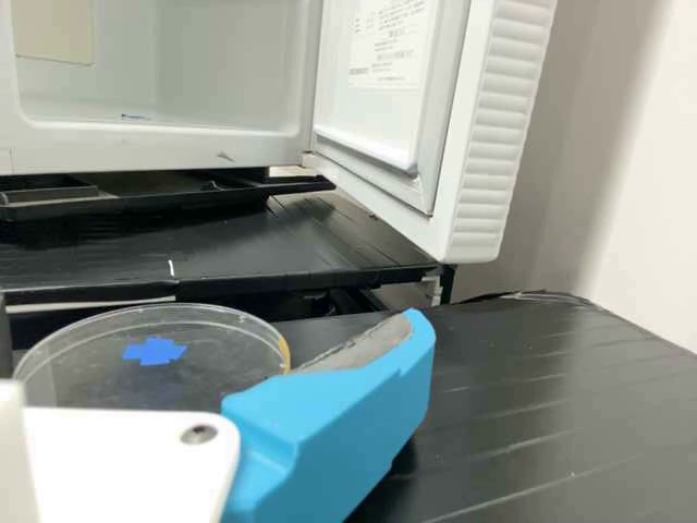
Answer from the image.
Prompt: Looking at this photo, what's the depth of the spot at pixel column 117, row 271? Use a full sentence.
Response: Seen from the camera, the spot at pixel column 117, row 271 lies at a depth of 29.0 centimeters.

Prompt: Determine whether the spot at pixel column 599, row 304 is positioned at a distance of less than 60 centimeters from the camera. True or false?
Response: true

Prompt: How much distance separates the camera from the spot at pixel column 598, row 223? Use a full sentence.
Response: In this image, the depth of the spot at pixel column 598, row 223 is roughly 30.5 centimeters.

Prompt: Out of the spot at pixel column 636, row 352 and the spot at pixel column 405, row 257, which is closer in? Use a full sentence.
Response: Comparing how far the spot at pixel column 636, row 352 and the spot at pixel column 405, row 257 are from the camera, the nearer is the spot at pixel column 636, row 352.

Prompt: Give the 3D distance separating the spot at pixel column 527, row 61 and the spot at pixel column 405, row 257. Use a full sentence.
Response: As the crow flies, the spot at pixel column 527, row 61 to the spot at pixel column 405, row 257 is 17.0 centimeters.

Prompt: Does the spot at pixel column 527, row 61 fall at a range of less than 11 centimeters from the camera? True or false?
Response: false

